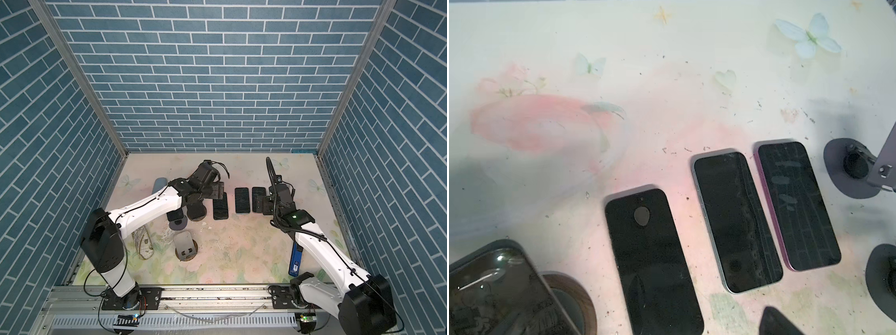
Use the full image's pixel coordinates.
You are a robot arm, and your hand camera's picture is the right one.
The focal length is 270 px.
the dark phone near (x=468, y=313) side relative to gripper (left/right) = left
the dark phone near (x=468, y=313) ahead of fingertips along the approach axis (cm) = 3.6
